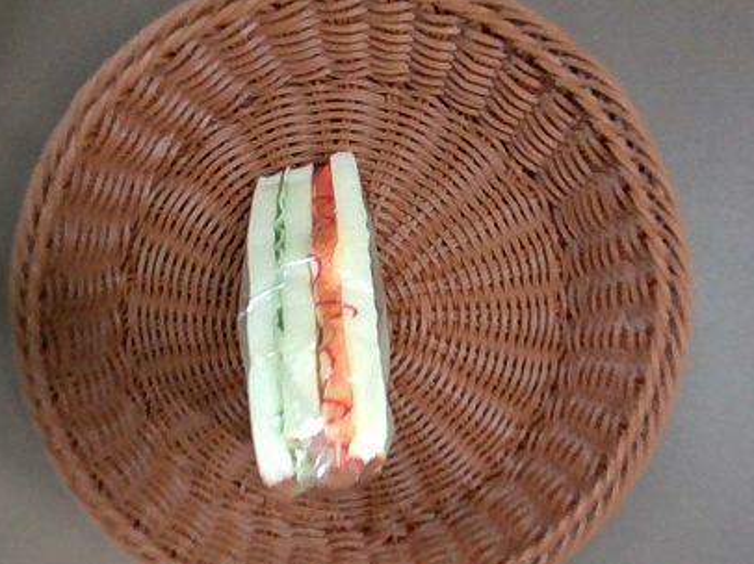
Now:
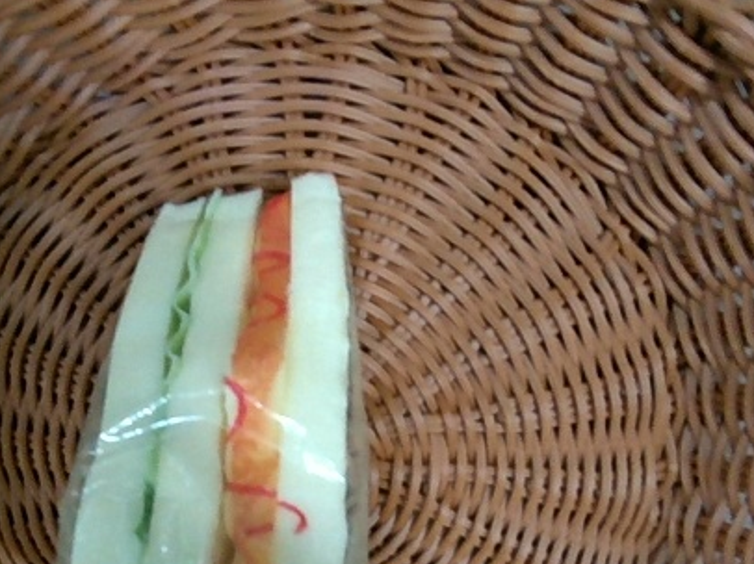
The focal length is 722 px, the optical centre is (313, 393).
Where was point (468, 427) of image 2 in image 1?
[440, 288]
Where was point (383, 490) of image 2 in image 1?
[395, 331]
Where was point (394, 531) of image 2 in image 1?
[404, 356]
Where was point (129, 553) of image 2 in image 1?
[276, 334]
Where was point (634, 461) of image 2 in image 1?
[540, 301]
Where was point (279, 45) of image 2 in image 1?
[313, 83]
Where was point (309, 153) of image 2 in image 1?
[335, 141]
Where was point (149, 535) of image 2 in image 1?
[284, 326]
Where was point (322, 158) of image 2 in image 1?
[343, 143]
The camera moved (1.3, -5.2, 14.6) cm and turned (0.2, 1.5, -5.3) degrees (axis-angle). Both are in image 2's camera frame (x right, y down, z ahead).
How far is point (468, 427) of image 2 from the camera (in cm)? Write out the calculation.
Match in image 1: (440, 288)
Lens distortion: small
Corrected for the turn = (440, 288) rotated by (-0.2, -1.5, 5.3) degrees = (430, 302)
Disparity in y = 302 - 427 = -125 px
Pixels from centre = 302 - 393 = -91 px
Depth = (focal length * move down - pixels from centre * move ahead) / disparity = (722 * (-5.2) - (-91) * 14.6) / (-125) = (-3754.4 - (-1328.6)) / (-125) = -2425.8 / (-125) = 19.4 cm
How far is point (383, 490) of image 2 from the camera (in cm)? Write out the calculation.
Match in image 1: (395, 331)
Lens distortion: small
Corrected for the turn = (395, 331) rotated by (-0.2, -1.5, 5.3) degrees = (381, 341)
Disparity in y = 341 - 490 = -149 px
Pixels from centre = 341 - 393 = -52 px
Depth = (focal length * move down - pixels from centre * move ahead) / disparity = (722 * (-5.2) - (-52) * 14.6) / (-149) = (-3754.4 - (-759.2)) / (-149) = -2995.2 / (-149) = 20.1 cm
